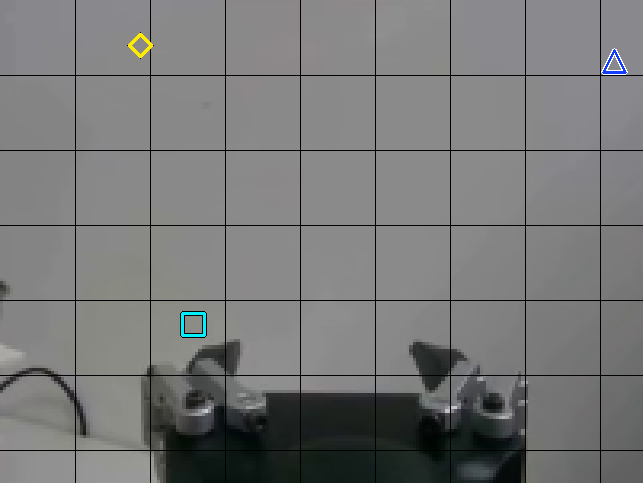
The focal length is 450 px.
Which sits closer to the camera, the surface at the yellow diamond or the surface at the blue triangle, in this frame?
surface at the blue triangle
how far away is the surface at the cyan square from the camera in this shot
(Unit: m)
0.569
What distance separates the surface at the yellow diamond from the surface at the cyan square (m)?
0.386
